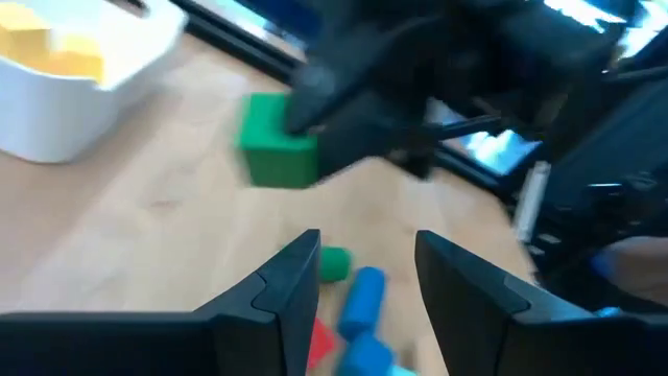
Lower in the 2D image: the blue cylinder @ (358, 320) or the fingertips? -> the blue cylinder @ (358, 320)
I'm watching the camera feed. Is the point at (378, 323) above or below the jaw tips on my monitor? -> below
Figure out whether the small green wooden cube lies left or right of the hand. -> left
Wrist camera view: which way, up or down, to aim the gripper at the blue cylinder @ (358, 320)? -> down
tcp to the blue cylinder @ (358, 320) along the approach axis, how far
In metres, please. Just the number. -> 0.111
